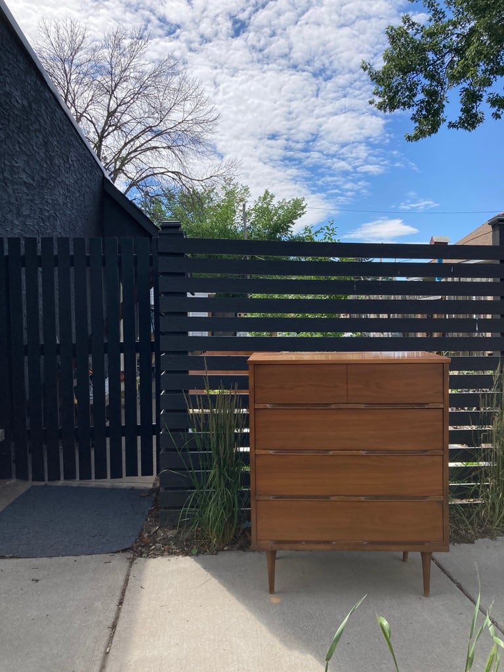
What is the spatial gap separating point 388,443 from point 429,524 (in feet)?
1.49

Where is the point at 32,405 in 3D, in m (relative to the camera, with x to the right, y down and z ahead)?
(-1.67, 0.53, 3.70)

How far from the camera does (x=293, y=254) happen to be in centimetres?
322

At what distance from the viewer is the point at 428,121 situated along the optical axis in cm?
1027

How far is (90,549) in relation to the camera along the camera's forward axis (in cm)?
294

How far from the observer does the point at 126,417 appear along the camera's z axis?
11.9 ft

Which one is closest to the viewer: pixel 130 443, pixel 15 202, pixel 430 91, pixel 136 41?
pixel 130 443

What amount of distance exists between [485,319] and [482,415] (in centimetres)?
67

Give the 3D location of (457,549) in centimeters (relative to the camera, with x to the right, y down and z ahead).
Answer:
(126, 131, 299)

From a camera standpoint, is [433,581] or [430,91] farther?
[430,91]

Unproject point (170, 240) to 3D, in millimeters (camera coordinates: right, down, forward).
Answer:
(-531, -621, 3170)

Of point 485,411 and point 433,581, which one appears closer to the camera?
point 433,581

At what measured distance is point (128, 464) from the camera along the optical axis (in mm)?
3648

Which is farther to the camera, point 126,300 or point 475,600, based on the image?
point 126,300

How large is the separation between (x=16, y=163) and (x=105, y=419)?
2819mm

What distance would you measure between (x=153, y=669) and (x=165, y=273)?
2.15 meters

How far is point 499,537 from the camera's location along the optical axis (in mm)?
3143

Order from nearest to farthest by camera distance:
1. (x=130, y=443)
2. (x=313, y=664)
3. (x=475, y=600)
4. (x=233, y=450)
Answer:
1. (x=313, y=664)
2. (x=475, y=600)
3. (x=233, y=450)
4. (x=130, y=443)

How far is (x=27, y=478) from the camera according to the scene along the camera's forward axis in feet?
12.1

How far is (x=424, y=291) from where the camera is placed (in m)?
3.32

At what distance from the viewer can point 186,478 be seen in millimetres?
3195

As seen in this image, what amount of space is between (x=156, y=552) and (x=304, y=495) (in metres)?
1.05

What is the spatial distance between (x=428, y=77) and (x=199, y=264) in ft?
31.1
